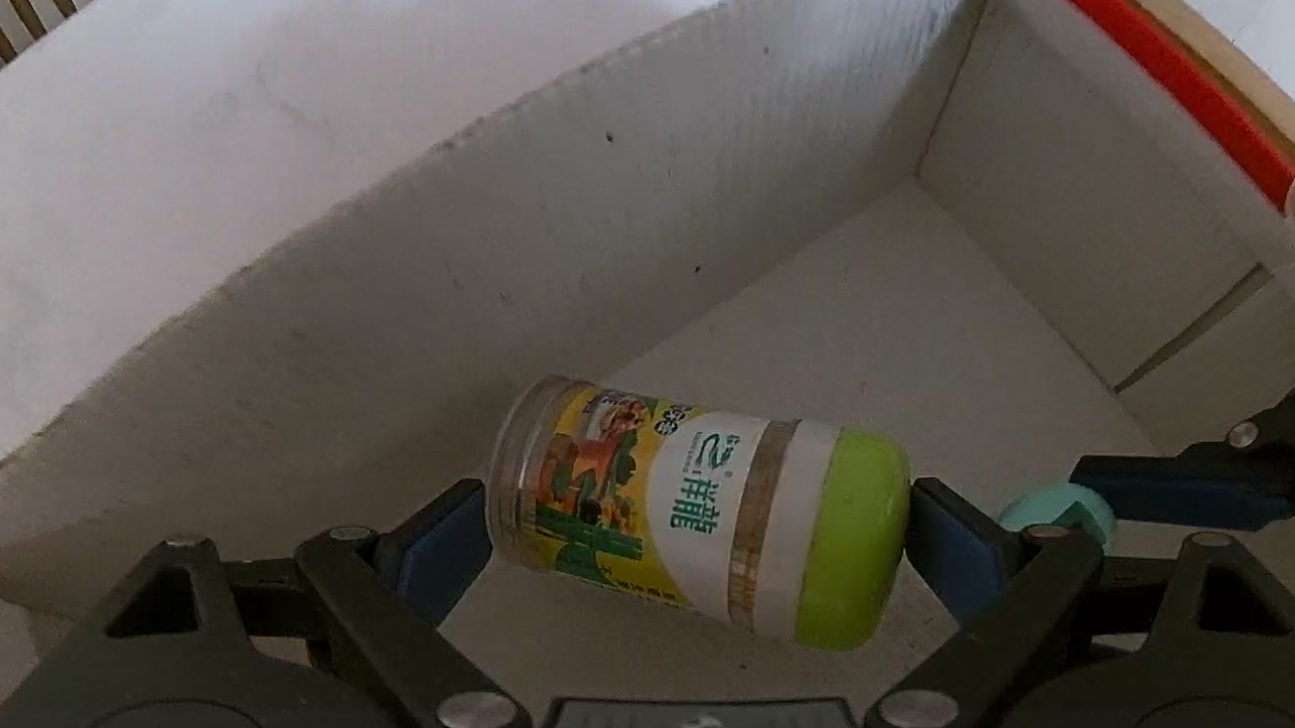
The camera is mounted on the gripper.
| the seasoning jar span across | 0.04 m |
| straight-line distance the white table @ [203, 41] to the white cardboard box @ [465, 262] | 0.25 m |
| distance camera to the white table | 0.27 m |
